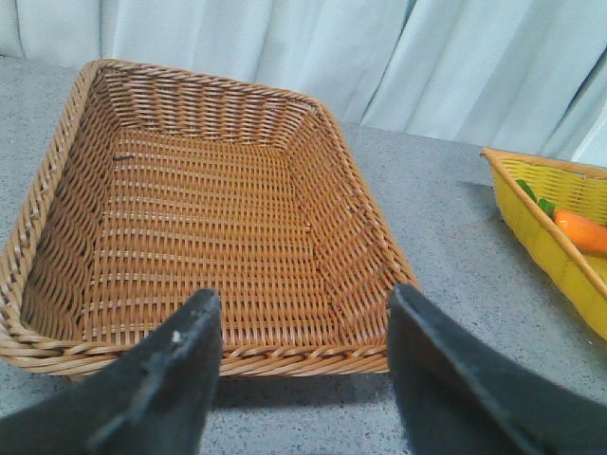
* **Distance (the point at (388, 427), the brown wicker basket at (57, 238)):** 23.8 centimeters
* **closer one (the point at (140, 181), the brown wicker basket at (57, 238)):** the brown wicker basket at (57, 238)
* **range to the point at (178, 189):** 41.2 centimeters
* **the point at (427, 245) depth estimate:** 48.3 centimeters
* **camera-nearest of the point at (592, 102) and the point at (200, 90):** the point at (200, 90)
* **the point at (60, 159) depth (from camera):** 31.4 centimeters
